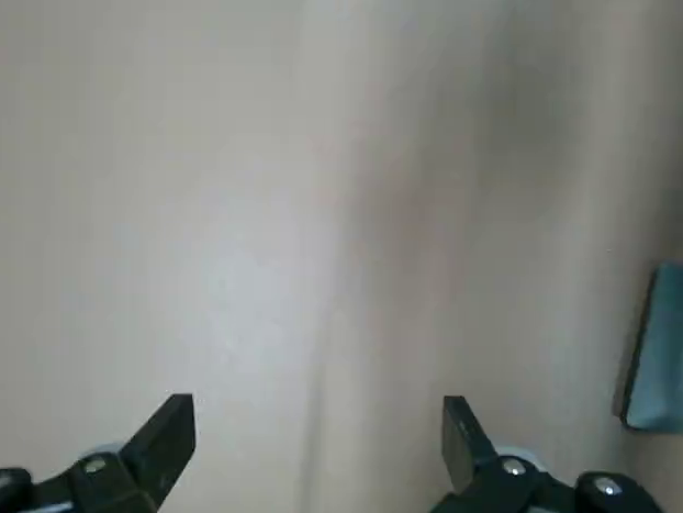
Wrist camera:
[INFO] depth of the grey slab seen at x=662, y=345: 52 cm
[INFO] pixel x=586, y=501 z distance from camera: 9 cm
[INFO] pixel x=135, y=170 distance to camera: 49 cm
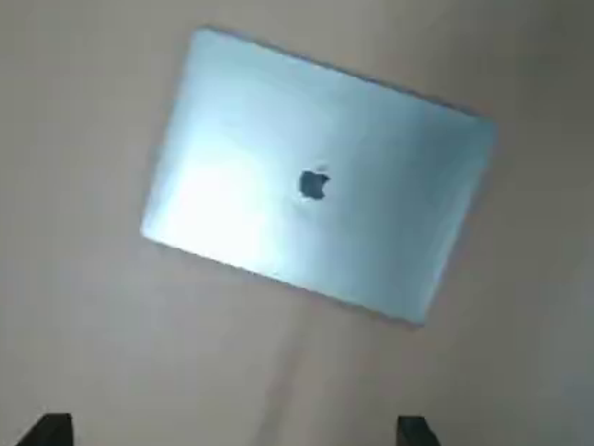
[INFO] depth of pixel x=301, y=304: 57 cm
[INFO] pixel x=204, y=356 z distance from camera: 58 cm
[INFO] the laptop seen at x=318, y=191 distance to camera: 56 cm
